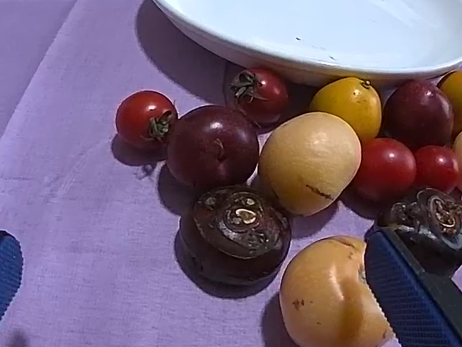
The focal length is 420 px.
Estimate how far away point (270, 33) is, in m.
0.28
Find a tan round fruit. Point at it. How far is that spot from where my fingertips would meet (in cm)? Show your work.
Where the fingertips would meet: pixel (195, 223), depth ~ 13.1 cm
Tan round fruit: pixel (309, 161), depth ~ 16.0 cm
Ahead = object depth - fingertip depth = 16.0 - 13.1 = 2.9 cm
Right of the fingertips ~ 4.4 cm
Down from the fingertips ~ -1.6 cm
Total distance = sqrt(ahead**2 + right**2 + down**2) = sqrt(2.9**2 + 4.4**2 + (-1.6)**2) = 5.5 cm
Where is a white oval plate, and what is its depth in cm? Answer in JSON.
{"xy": [313, 5], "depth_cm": 32.6}
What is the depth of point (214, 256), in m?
0.15
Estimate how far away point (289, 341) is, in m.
0.14
